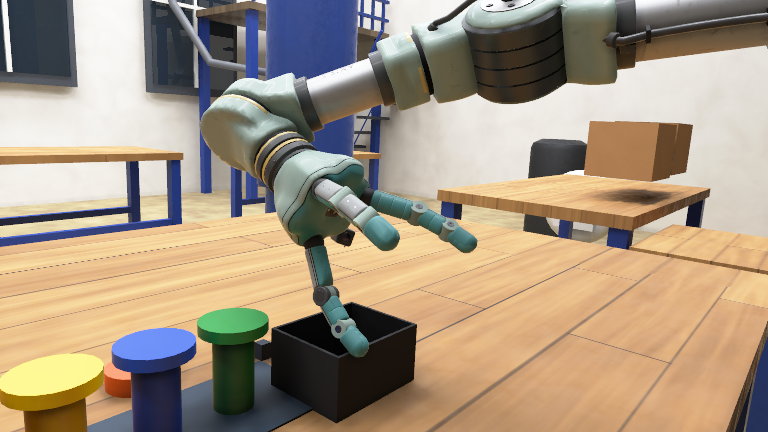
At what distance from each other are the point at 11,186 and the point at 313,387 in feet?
20.484

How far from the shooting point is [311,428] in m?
0.445

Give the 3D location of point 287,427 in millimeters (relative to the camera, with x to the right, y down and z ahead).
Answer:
(-81, 178, 445)

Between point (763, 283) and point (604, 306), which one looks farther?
point (763, 283)

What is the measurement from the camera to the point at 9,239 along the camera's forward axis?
3.080 meters

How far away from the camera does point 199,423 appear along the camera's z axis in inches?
17.37

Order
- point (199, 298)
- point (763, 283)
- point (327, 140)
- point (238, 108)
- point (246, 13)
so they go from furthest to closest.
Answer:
point (246, 13)
point (327, 140)
point (763, 283)
point (199, 298)
point (238, 108)

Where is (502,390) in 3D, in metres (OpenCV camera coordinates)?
(0.118, 0.173, 0.524)

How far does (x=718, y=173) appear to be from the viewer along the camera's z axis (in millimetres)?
5180

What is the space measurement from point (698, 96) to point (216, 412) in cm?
592.7

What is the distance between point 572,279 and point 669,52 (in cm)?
54.2

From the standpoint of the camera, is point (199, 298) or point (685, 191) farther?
point (685, 191)

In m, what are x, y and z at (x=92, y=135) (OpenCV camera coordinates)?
(-3.285, -0.907, 5.943)

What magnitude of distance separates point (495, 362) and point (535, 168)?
4.734 meters

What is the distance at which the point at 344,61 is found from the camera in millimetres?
3578

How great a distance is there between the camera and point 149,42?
6.174 metres

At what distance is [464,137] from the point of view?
6.991 meters

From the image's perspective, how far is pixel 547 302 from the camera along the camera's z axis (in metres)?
0.795

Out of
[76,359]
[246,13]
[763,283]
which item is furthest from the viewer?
[246,13]

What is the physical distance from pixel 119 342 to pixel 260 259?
1.830 ft

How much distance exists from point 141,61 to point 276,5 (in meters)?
3.534

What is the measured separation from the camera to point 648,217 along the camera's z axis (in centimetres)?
205.7

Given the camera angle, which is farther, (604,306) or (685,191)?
(685,191)
